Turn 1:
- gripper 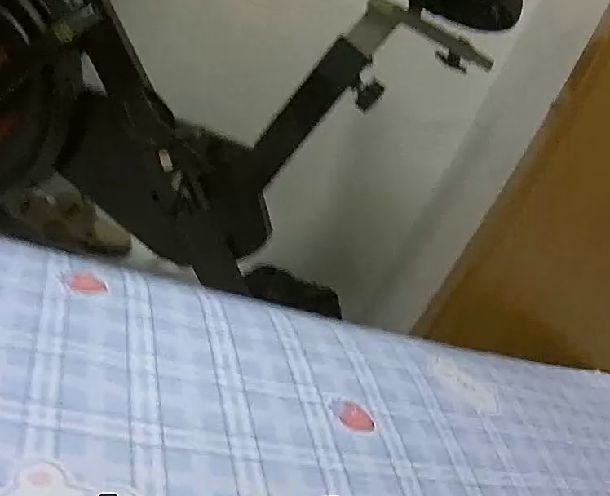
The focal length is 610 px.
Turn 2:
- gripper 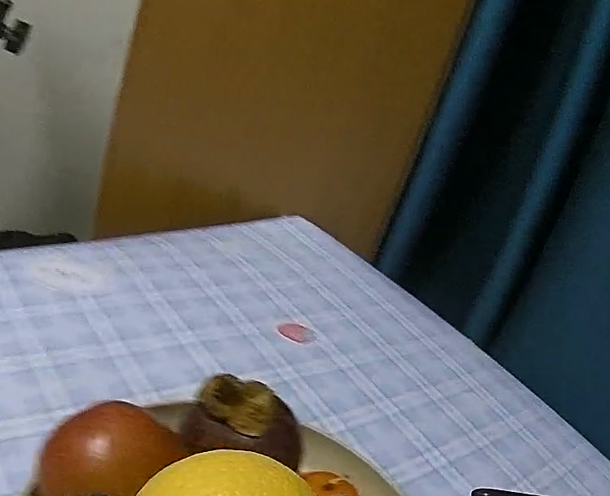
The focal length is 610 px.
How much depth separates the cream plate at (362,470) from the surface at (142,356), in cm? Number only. 6.3
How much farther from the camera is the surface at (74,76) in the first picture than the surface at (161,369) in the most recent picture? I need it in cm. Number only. 61.5
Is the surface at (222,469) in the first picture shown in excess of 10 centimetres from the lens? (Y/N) Y
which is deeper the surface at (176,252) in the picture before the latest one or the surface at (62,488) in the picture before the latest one surface at (176,252) in the picture before the latest one
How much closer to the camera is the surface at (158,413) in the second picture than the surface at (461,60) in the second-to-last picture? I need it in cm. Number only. 60.5
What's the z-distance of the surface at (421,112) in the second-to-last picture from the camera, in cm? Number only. 120.2
